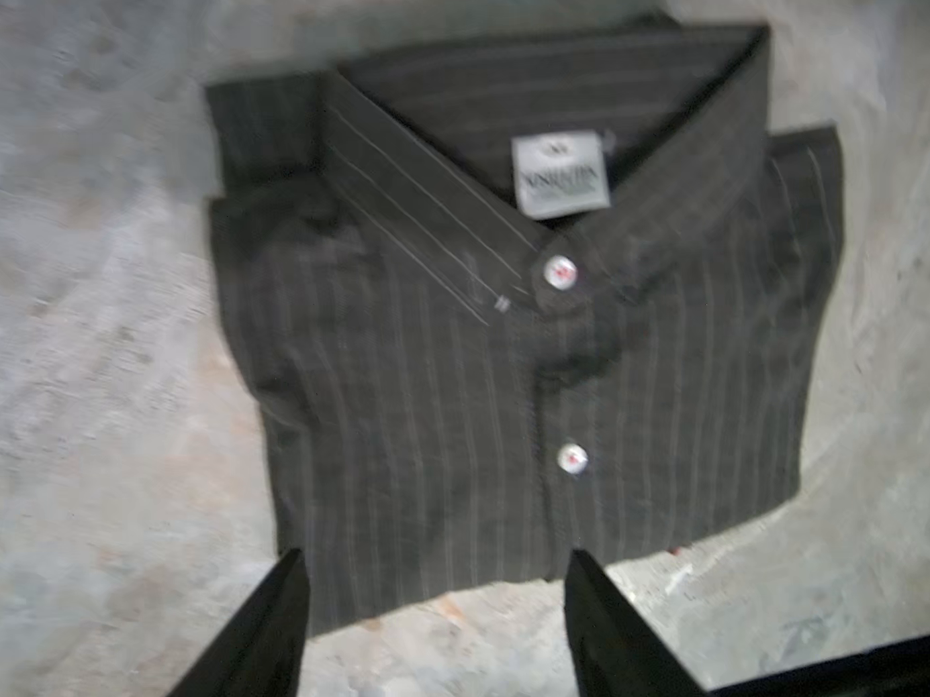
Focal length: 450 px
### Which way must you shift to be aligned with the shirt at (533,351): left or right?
Right

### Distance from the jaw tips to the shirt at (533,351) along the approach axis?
10 centimeters

